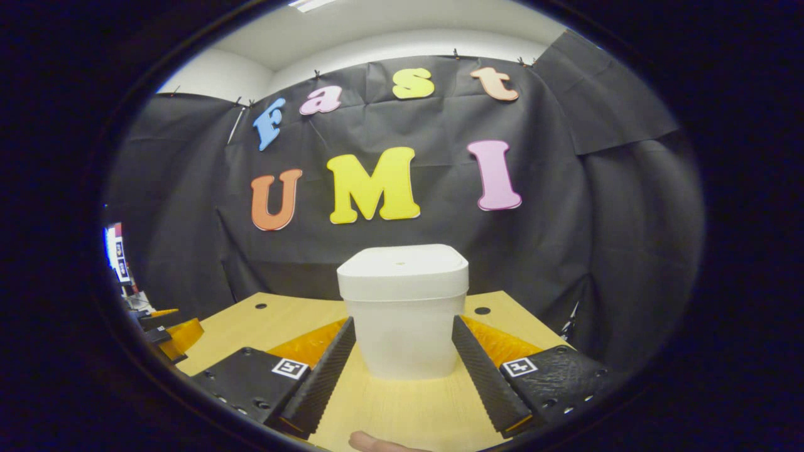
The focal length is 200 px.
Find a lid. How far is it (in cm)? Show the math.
Pixel: (389, 274)
Edges: (337, 276), (467, 269)
Size in the image = √((467 − 337)² + (276 − 269)²) = 130 px
True size ≈ 18.7 cm
Depth = focal length × true size / size in the image = 200 × 18.7 / 130 = 28.8 cm
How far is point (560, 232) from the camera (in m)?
0.628
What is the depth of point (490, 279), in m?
0.715
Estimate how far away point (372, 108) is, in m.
0.724
